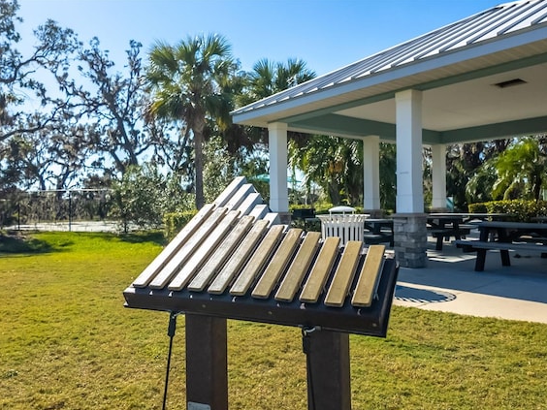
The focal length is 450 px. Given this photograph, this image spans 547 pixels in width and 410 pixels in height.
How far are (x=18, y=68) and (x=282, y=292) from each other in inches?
1133

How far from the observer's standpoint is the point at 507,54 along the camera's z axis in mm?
5885

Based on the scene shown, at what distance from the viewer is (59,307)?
5.26 metres

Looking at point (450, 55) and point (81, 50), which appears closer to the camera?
point (450, 55)

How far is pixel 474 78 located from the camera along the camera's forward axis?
6677 mm

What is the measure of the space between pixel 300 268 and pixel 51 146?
33471mm

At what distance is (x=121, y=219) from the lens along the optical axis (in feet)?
55.8

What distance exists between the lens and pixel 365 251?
1825mm

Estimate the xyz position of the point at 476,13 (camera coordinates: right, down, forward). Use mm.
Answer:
(4036, -3815, 9053)

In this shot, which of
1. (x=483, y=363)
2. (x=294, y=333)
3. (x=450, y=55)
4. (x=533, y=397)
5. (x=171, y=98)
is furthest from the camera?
(x=171, y=98)

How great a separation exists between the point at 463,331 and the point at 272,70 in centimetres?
1296

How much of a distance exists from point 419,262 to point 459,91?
3388 mm

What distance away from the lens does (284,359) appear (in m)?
3.44

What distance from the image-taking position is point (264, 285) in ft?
5.44

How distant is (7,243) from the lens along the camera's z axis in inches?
582

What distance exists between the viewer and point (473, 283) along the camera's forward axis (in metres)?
6.04

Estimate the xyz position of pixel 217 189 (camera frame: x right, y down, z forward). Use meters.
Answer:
(-1.99, -0.55, 16.19)

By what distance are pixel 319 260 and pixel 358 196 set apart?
657 inches

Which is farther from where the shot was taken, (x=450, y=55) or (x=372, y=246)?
(x=450, y=55)

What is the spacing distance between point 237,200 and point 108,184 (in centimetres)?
3293

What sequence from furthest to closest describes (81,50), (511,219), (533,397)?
(81,50)
(511,219)
(533,397)

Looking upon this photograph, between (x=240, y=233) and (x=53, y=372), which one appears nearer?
(x=240, y=233)

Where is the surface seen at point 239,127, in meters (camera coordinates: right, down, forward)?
(-1.42, -3.19, 18.68)
